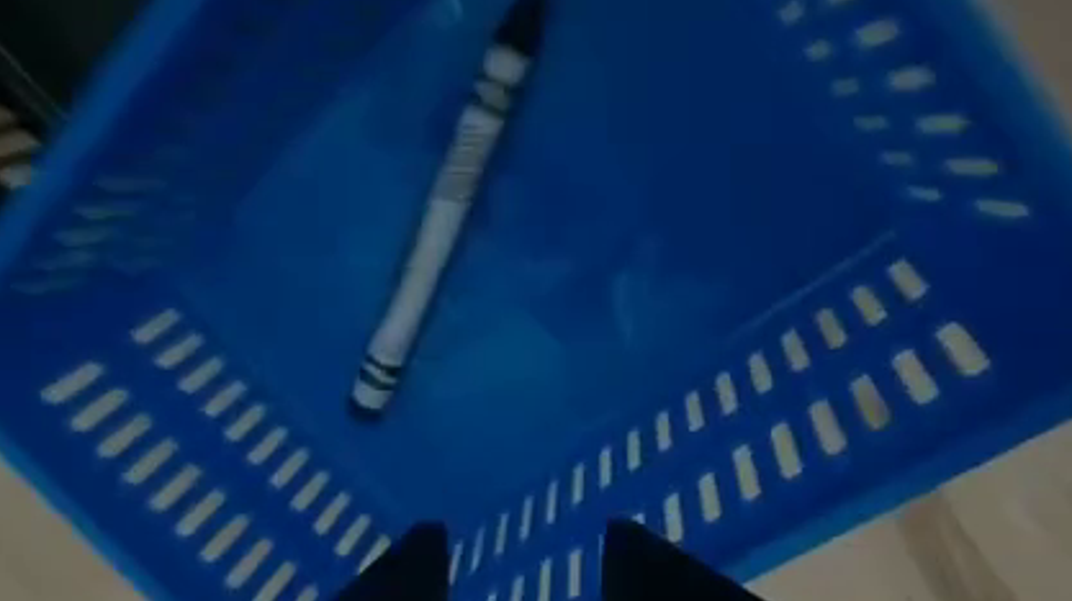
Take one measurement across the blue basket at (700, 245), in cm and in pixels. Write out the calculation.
Real size ~ 15.1 cm
Edge pixels: (31, 481), (980, 7)
Apparent size = sqrt((980 - 31)**2 + (481 - 7)**2) = 1061 px
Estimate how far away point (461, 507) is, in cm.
19.6
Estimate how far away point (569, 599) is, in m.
0.154
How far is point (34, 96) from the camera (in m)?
0.176
